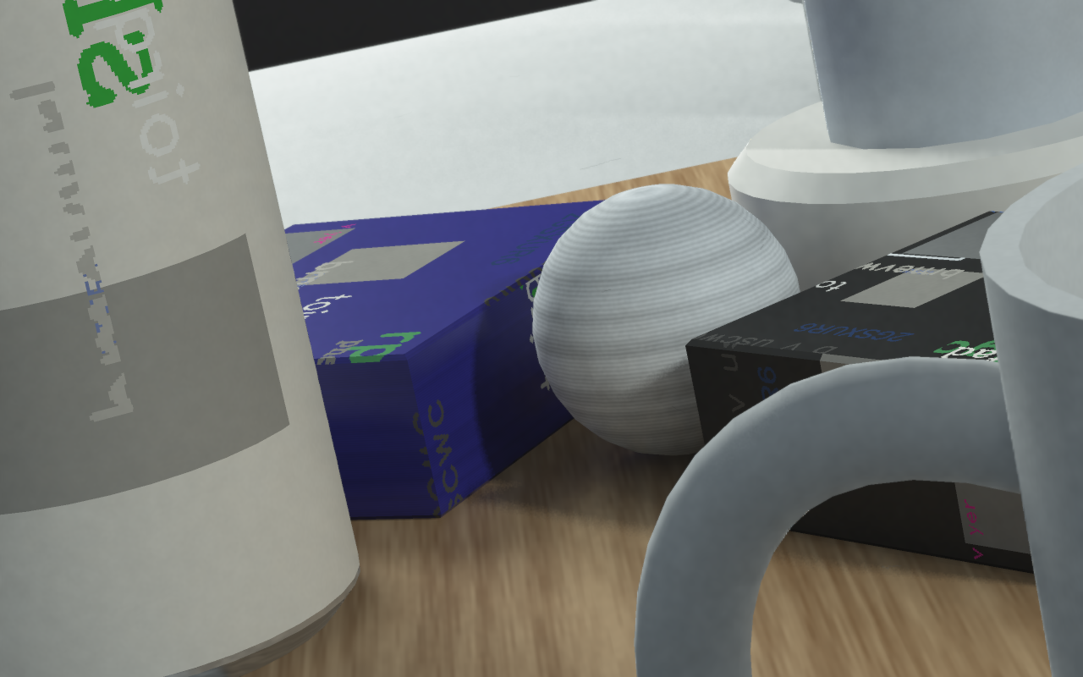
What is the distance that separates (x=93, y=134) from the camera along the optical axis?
0.423m

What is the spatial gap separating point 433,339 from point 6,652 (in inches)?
3.66

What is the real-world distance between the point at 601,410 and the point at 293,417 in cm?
6.1

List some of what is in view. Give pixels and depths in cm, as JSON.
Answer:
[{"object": "ball", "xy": [649, 307], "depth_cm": 48.3}]

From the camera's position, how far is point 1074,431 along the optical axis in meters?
0.227

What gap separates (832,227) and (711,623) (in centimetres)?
25.9

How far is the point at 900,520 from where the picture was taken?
44.0 cm

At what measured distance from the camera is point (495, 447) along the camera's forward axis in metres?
0.514

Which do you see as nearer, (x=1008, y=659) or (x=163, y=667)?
(x=1008, y=659)

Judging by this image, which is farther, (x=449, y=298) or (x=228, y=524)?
(x=449, y=298)

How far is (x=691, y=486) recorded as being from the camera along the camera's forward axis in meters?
0.262

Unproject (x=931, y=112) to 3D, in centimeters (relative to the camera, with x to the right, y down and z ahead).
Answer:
(6.4, -3.7, 52.2)

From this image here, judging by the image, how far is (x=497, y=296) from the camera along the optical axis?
1.700 ft

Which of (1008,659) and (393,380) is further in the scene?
(393,380)

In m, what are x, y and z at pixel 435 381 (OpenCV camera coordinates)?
(-0.017, 0.007, 0.500)

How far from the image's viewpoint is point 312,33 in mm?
4617

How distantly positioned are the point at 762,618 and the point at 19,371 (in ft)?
0.345

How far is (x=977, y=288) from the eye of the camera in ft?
1.508
